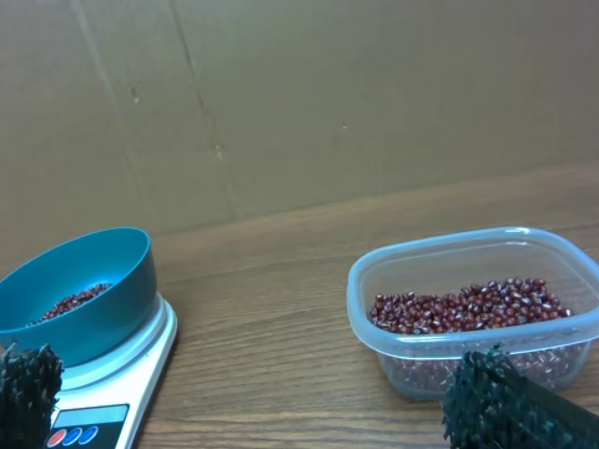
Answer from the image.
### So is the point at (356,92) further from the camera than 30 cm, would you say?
yes

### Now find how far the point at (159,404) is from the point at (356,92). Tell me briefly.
About 45.3 cm apart.

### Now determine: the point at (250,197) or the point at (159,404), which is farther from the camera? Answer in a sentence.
I'd go with the point at (250,197).

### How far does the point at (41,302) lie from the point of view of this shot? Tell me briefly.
About 41.4 cm.

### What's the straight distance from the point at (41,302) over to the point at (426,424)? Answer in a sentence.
That's roughly 39.2 cm.

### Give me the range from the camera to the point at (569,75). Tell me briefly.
Depth: 54.3 cm.

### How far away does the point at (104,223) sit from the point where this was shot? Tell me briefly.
67.8 cm.

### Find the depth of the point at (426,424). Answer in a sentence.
I'd say 28.0 cm.

